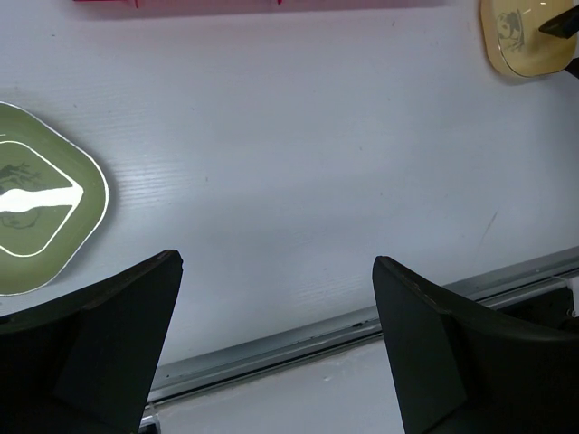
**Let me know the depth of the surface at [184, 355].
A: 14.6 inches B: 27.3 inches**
A

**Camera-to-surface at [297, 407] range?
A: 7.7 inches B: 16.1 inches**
B

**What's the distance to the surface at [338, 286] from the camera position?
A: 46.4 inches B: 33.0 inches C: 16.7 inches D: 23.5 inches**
C

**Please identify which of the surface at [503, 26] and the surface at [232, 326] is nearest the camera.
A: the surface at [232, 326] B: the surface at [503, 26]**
A

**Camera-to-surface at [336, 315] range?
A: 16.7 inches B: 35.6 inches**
A

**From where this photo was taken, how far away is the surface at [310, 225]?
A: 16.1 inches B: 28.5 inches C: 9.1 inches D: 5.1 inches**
A

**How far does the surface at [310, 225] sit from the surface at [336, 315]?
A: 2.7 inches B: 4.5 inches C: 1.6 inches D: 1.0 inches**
B

